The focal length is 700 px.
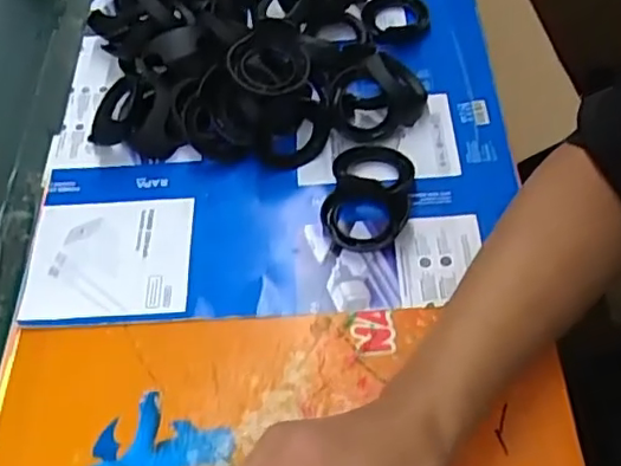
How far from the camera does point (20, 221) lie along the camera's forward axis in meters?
0.557

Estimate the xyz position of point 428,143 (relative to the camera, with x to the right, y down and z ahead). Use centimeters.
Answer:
(9.7, -7.3, 56.8)

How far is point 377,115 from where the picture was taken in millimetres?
579

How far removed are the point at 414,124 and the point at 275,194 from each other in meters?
0.130

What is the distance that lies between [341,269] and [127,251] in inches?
6.35

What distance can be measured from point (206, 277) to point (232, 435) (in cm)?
12.1

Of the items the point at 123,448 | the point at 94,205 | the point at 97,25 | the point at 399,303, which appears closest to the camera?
the point at 123,448

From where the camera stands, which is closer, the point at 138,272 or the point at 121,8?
the point at 138,272

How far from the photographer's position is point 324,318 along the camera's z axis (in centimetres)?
48.7

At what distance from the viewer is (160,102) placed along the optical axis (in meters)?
0.564

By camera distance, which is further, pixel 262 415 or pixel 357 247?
pixel 357 247

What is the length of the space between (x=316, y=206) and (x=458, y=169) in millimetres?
117

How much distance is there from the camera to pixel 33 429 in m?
0.459

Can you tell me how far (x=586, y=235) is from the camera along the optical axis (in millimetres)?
415

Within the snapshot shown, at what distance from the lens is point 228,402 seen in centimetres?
46.2

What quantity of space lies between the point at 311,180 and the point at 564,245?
0.220 meters

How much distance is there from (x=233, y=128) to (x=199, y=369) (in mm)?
194

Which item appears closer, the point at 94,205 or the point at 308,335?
the point at 308,335

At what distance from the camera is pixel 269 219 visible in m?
0.543

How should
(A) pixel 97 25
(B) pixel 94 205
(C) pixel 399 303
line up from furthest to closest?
(A) pixel 97 25 → (B) pixel 94 205 → (C) pixel 399 303

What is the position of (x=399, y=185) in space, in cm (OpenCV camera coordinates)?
(6.7, -3.6, 52.2)

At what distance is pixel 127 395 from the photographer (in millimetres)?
468

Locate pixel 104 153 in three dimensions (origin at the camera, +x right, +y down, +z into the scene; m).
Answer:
(-0.169, -0.066, 0.576)
